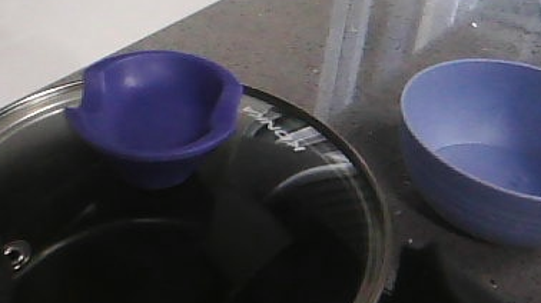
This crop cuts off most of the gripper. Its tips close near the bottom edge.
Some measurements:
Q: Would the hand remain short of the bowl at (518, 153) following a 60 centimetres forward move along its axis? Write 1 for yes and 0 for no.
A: 0
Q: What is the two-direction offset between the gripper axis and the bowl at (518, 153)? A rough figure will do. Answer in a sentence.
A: The in-plane displacement from the gripper axis to the bowl at (518, 153) amounts to 23 centimetres right and 15 centimetres down.
